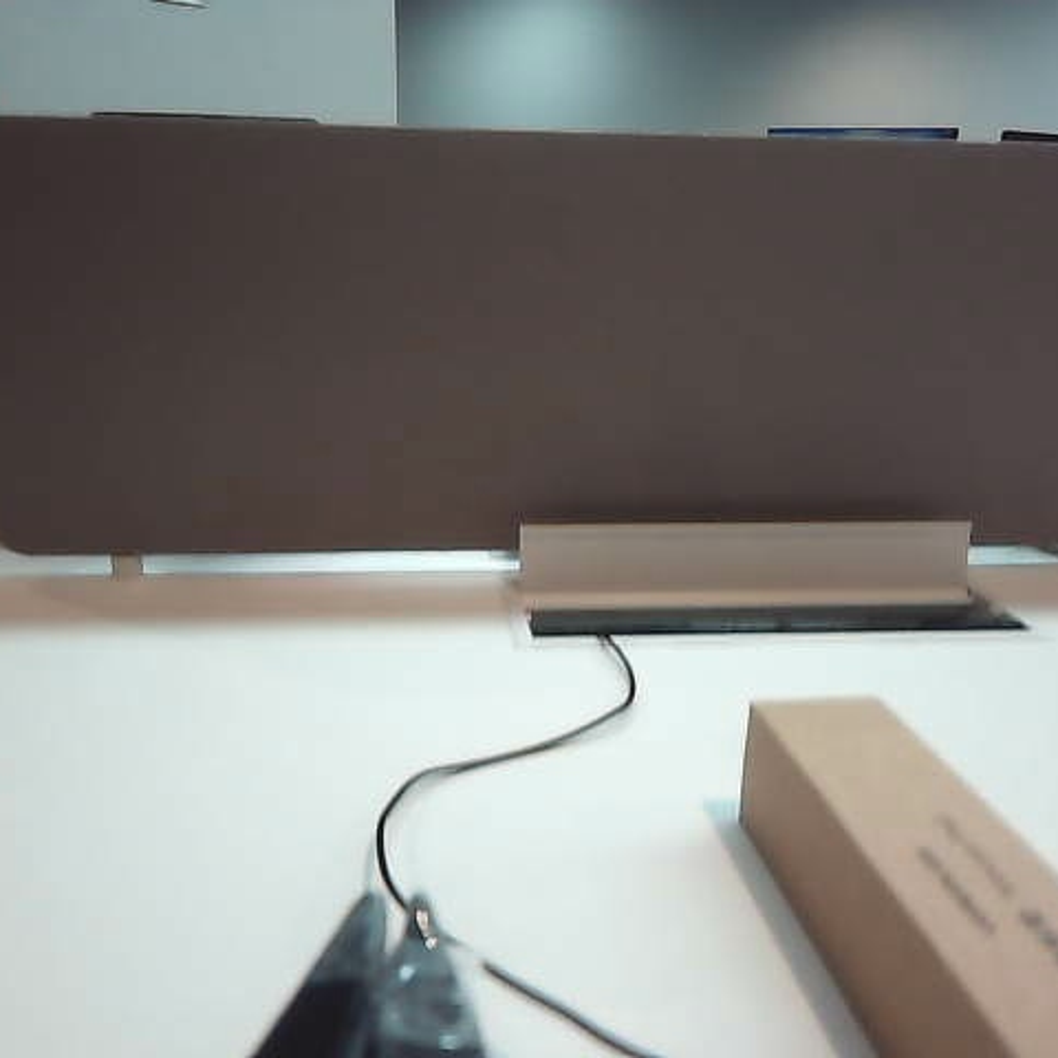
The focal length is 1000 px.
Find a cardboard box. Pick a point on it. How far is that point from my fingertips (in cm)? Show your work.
Where the fingertips would meet: at (394, 932), depth ≈ 9.5 cm
Cardboard box: at (962, 948), depth ≈ 32.7 cm
Forward = object depth - fingertip depth = 32.7 - 9.5 = 23.2 cm
Right of the fingertips ≈ 16.2 cm
Down from the fingertips ≈ 9.8 cm
Total distance = √(forward² + right² + down²) = √(23.2² + 16.2² + 9.8²) = 29.9 cm
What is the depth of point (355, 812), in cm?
51.3
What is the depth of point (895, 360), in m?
0.81
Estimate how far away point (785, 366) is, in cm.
80.8
